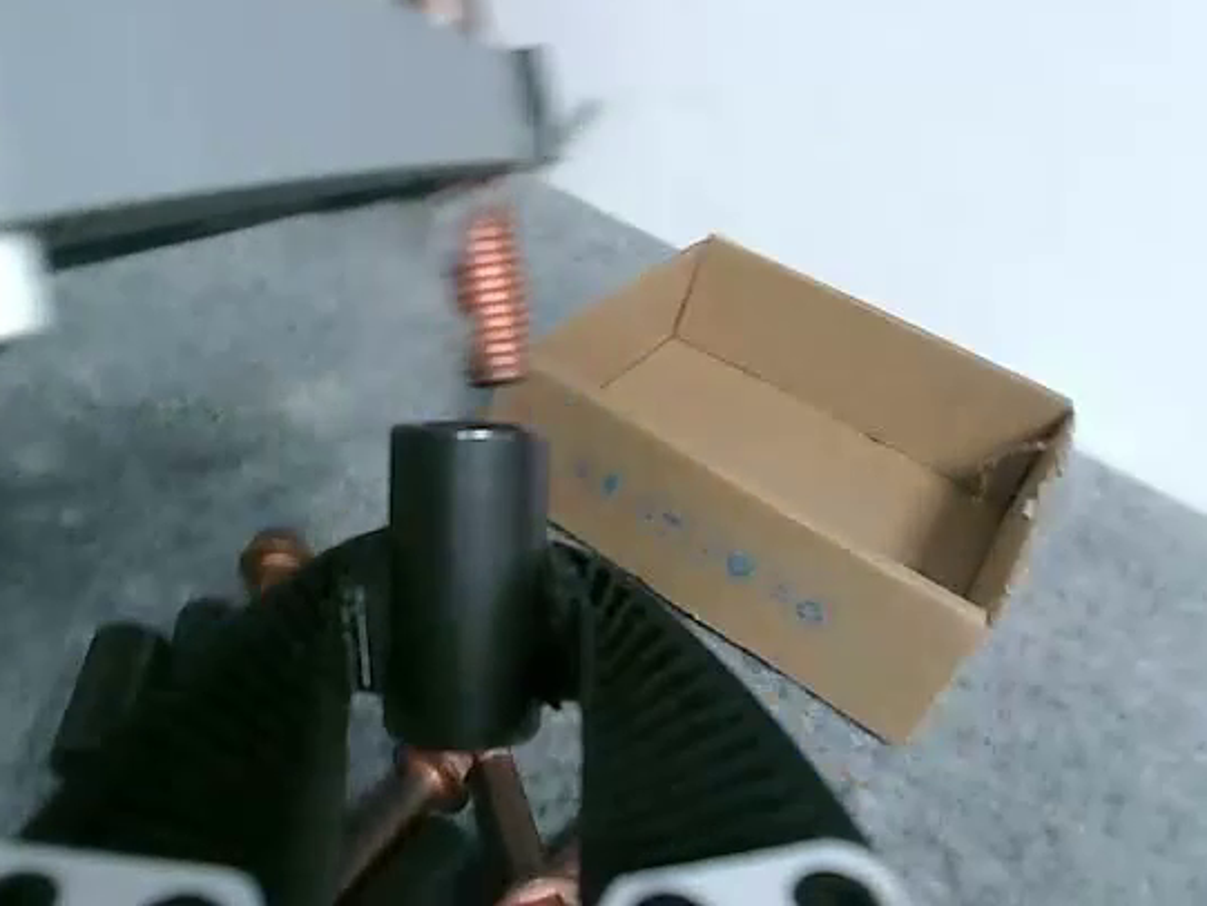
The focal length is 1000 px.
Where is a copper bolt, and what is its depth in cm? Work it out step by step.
Position in the image: (277, 550)
Endpoints: (241, 576), (300, 537)
Span in the image = √((300 − 241)² + (576 − 537)²) = 71 px
True span ≈ 1.8 cm
Depth = focal length × true span ÷ span in the image = 1000 × 1.8 ÷ 71 = 25.4 cm
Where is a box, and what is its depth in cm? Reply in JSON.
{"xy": [808, 469], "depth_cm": 38.4}
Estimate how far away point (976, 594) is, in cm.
32.0
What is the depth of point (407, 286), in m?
0.43
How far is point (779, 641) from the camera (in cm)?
28.6
